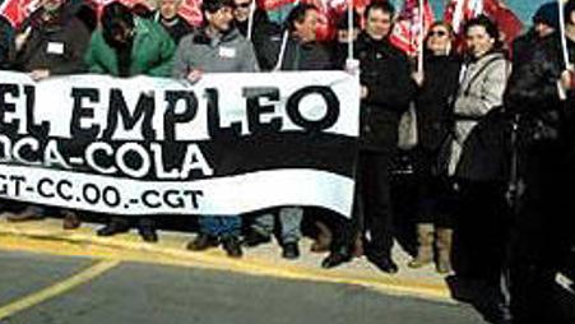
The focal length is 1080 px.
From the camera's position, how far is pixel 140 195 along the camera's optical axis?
26.7 feet

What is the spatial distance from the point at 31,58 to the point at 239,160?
2035 mm

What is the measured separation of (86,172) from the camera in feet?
27.3

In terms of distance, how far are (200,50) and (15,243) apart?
2.08 meters

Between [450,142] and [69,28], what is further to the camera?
[69,28]

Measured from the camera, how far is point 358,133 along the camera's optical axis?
7609mm

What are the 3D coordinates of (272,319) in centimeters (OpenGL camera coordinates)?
(-9, -94, -648)

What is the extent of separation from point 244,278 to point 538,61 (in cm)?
256

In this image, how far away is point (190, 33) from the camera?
27.9ft

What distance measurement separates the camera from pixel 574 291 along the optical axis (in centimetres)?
739

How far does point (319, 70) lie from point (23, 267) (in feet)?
8.37

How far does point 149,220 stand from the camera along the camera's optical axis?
27.0ft

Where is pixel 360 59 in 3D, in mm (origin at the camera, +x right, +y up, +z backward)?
(511, 726, -7682)

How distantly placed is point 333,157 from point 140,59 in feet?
5.68

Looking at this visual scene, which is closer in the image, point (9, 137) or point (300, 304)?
point (300, 304)

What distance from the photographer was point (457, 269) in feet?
25.1

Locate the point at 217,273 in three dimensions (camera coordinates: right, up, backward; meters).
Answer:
(-0.50, -0.79, -7.63)

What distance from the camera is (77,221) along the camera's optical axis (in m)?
8.59

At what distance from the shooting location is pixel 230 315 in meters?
6.54

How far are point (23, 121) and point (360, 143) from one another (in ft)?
8.98
